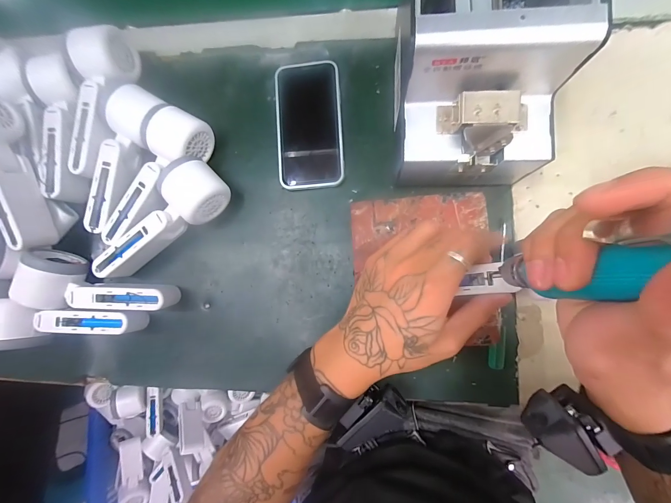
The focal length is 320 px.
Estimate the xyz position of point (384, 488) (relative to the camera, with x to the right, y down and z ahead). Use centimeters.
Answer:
(5.4, 26.4, 35.1)

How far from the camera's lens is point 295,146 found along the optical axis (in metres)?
0.357

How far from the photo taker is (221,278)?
365 mm

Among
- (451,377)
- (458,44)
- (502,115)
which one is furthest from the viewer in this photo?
(451,377)

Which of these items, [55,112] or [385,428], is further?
[385,428]

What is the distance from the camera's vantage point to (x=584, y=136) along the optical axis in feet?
1.089

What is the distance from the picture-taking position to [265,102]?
1.208ft

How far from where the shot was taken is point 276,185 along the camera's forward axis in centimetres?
35.9

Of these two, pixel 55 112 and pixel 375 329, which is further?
pixel 55 112

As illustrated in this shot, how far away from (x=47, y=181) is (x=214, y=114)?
0.194 m

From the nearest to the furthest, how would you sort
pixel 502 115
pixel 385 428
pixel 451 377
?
pixel 502 115, pixel 451 377, pixel 385 428

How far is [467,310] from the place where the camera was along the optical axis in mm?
255

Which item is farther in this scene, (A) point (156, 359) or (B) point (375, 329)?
(A) point (156, 359)

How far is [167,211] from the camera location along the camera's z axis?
1.100 feet

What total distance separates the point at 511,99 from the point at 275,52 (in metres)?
0.267

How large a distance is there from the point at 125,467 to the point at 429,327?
0.737m

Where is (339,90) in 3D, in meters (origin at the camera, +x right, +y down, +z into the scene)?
(0.004, -0.185, 0.362)

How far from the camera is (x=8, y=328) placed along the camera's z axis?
1.073 feet

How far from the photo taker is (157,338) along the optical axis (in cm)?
35.6

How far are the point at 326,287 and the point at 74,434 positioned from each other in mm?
788

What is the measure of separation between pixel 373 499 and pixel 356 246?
274 mm

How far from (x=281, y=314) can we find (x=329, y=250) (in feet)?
0.294

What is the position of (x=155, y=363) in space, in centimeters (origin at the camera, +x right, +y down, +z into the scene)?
(-20.3, 12.6, 35.6)
